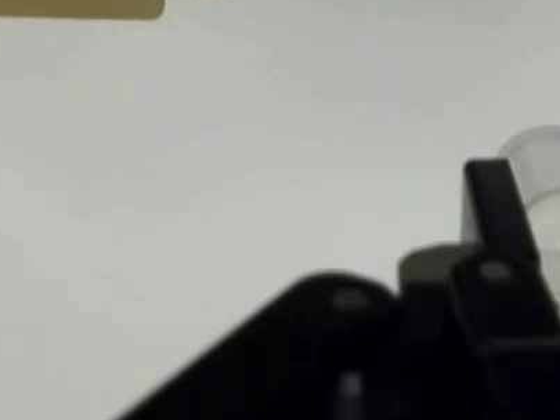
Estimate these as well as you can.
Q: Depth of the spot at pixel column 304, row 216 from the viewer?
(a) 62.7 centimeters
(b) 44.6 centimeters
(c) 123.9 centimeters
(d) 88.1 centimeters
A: b
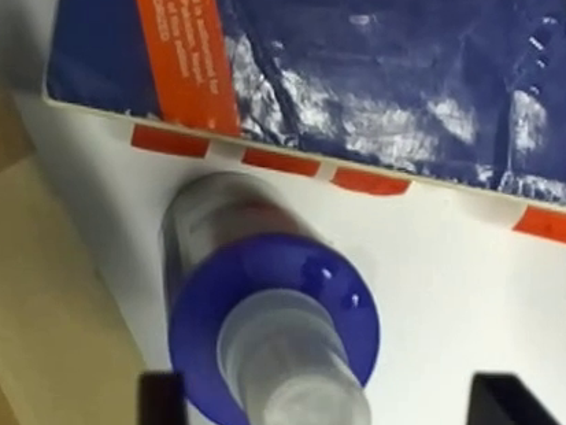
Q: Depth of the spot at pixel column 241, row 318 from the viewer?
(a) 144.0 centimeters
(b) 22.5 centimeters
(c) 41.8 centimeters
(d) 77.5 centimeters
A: b
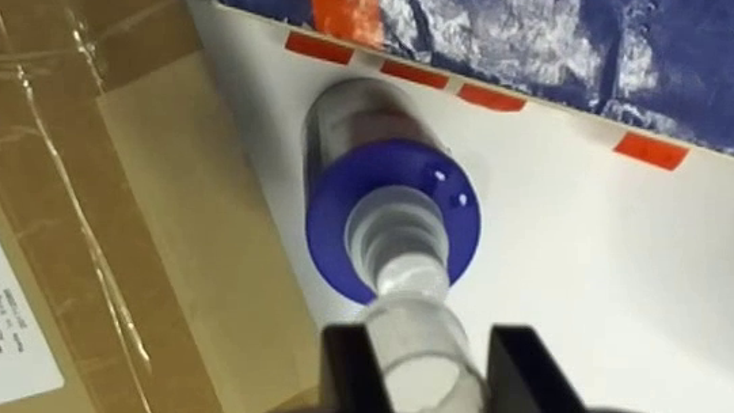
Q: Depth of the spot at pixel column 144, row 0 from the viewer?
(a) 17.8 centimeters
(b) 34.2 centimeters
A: b
